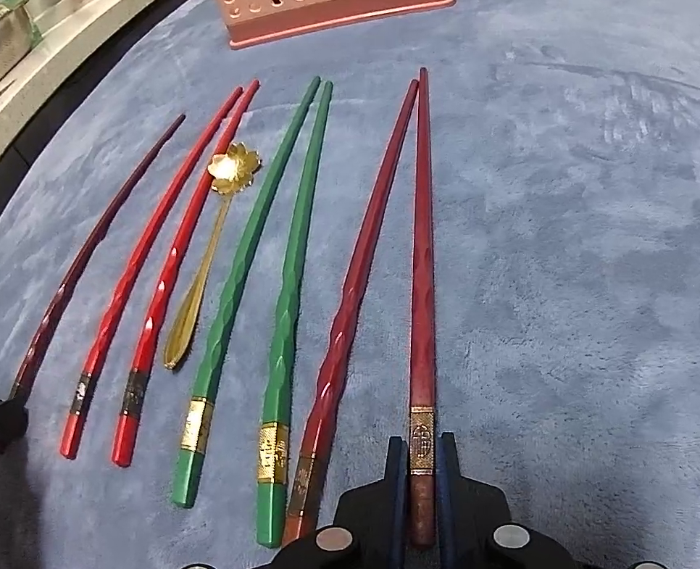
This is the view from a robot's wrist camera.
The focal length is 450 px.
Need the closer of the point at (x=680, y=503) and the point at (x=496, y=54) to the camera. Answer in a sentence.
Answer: The point at (x=680, y=503) is closer.
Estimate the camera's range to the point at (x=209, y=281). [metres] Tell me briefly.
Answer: 0.190m.
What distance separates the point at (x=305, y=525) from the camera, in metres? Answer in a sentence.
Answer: Its depth is about 0.121m.
